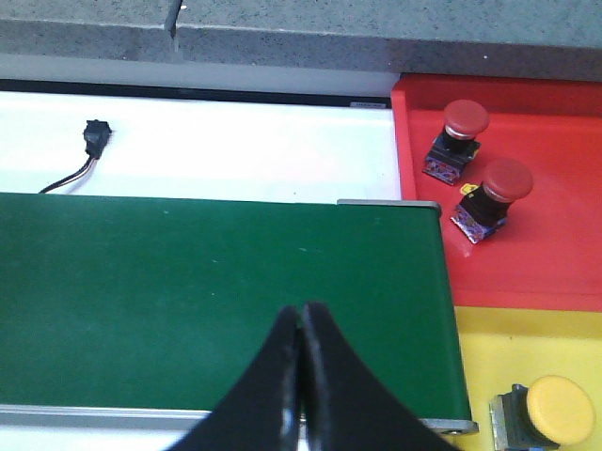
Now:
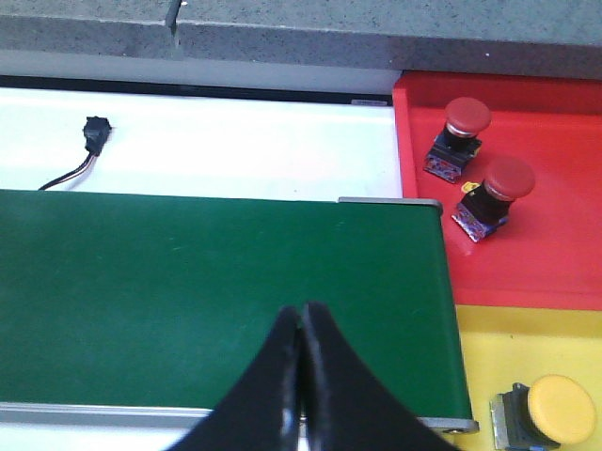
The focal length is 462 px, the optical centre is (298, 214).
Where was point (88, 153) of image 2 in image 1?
[89, 156]
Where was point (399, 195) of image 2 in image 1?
[398, 197]
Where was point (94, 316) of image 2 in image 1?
[94, 318]
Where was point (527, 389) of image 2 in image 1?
[526, 390]
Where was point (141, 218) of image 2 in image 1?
[141, 220]
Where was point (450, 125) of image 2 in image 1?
[448, 127]
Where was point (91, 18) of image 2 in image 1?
[91, 22]
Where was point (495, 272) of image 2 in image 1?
[494, 274]
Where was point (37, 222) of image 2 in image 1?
[37, 225]
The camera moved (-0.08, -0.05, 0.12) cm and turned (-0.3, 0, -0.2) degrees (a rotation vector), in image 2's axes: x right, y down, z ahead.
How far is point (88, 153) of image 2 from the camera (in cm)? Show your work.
Same point in image 1: (89, 156)
Lens distortion: small
With the camera's turn undone = (89, 156) rotated by (0.3, 0, 0.2) degrees = (89, 153)
Parallax in x = 89 - 88 = 1 px, too small to triangulate
Depth by eye ~ 44.4 cm
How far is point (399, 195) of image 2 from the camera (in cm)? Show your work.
Same point in image 1: (398, 197)
Lens distortion: small
With the camera's turn undone = (398, 197) rotated by (0.3, 0, 0.2) degrees = (398, 195)
Parallax in x = 398 - 399 = -1 px, too small to triangulate
Depth by eye ~ 43.5 cm
